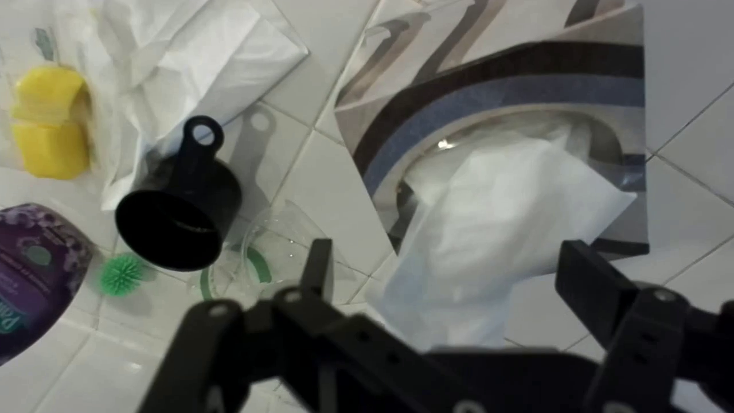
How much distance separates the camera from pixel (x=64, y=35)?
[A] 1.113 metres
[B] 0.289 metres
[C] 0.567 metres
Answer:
[B] 0.289 metres
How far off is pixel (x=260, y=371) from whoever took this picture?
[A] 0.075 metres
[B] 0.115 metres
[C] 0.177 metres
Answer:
[B] 0.115 metres
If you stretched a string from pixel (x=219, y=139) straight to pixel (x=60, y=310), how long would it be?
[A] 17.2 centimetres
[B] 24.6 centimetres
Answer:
[B] 24.6 centimetres
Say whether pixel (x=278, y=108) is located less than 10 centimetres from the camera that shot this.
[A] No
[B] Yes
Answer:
[A] No
